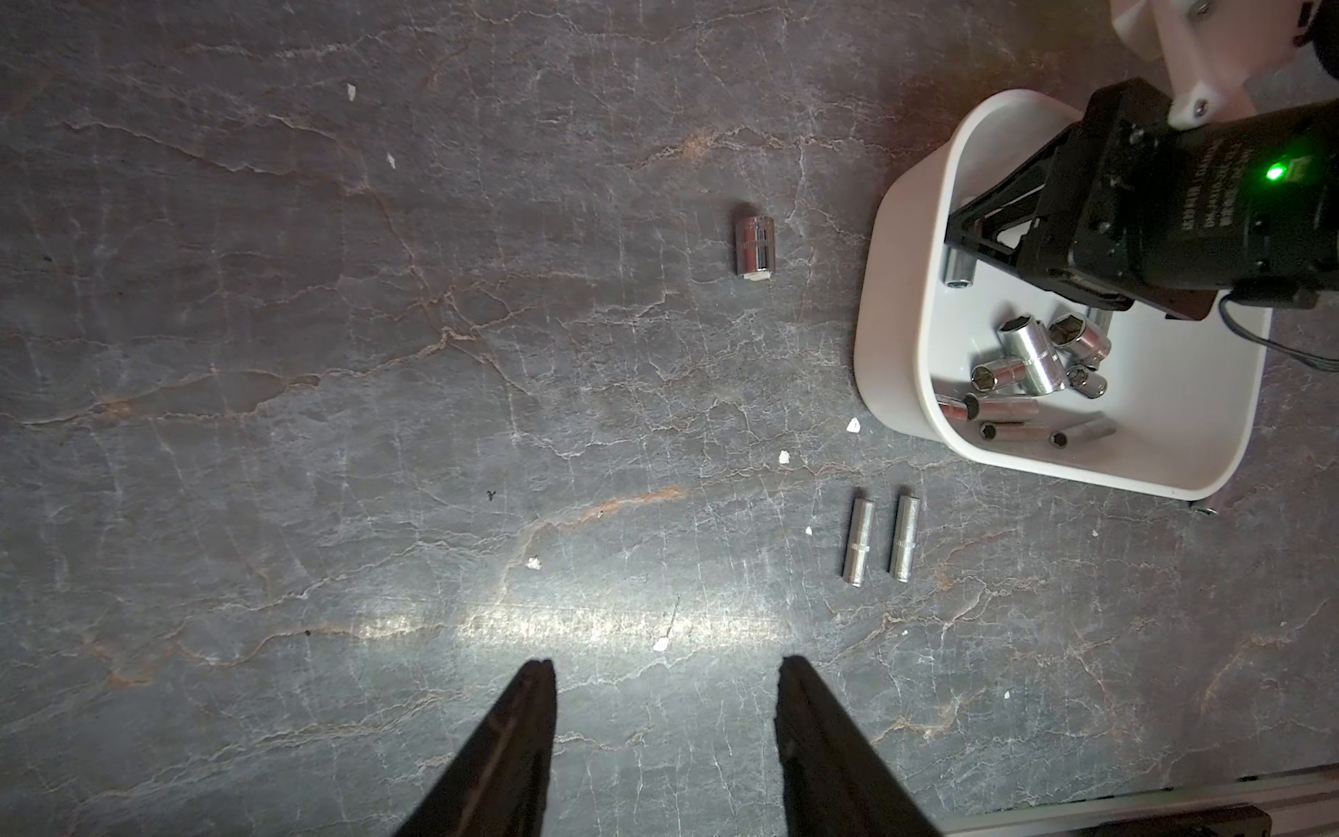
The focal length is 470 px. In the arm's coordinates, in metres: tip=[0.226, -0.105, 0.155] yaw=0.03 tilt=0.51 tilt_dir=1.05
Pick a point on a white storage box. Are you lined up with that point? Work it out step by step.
White storage box: at (1183, 370)
Where the gripper would land: (582, 514)
Gap right in the image ≈ 0.378 m
Gap up in the image ≈ 0.068 m
Image right, in the arm's axes = (cos(yaw), sin(yaw)) = (cos(0.03), sin(0.03)) = (1.000, 0.030)
Image up, in the arm's axes = (-sin(yaw), cos(yaw)) = (-0.030, 1.000)
Move = gap right × image right + gap up × image up = 0.378 × (1.000, 0.030) + 0.068 × (-0.030, 1.000) = (0.376, 0.079) m
New position = tip + move = (0.226, -0.105) + (0.376, 0.079) = (0.602, -0.026) m
Length of the move = √(0.376² + 0.079²) = 0.384 m
Lined up (within 0.02 m)? 0.384 ≥ 0.02, so no
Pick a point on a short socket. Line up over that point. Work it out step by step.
Short socket: at (1025, 338)
Where the gripper would land: (582, 514)
Gap right in the image ≈ 0.265 m
Gap up in the image ≈ 0.086 m
Image right, in the arm's axes = (cos(yaw), sin(yaw)) = (cos(0.03), sin(0.03)) = (1.000, 0.030)
Image up, in the arm's axes = (-sin(yaw), cos(yaw)) = (-0.030, 1.000)
Move = gap right × image right + gap up × image up = 0.265 × (1.000, 0.030) + 0.086 × (-0.030, 1.000) = (0.262, 0.094) m
New position = tip + move = (0.226, -0.105) + (0.262, 0.094) = (0.488, -0.011) m
Length of the move = √(0.262² + 0.094²) = 0.278 m
Lined up to begin with (within 0.02 m)? 0.278 ≥ 0.02, so no
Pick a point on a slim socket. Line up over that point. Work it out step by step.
Slim socket: at (862, 513)
Where the gripper would land: (582, 514)
Gap right in the image ≈ 0.159 m
Gap up in the image ≈ -0.010 m
Image right, in the arm's axes = (cos(yaw), sin(yaw)) = (cos(0.03), sin(0.03)) = (1.000, 0.030)
Image up, in the arm's axes = (-sin(yaw), cos(yaw)) = (-0.030, 1.000)
Move = gap right × image right + gap up × image up = 0.159 × (1.000, 0.030) + (-0.010) × (-0.030, 1.000) = (0.159, -0.005) m
New position = tip + move = (0.226, -0.105) + (0.159, -0.005) = (0.385, -0.110) m
Length of the move = √(0.159² + (-0.005)²) = 0.159 m
Lined up to begin with (within 0.02 m)? 0.159 ≥ 0.02, so no
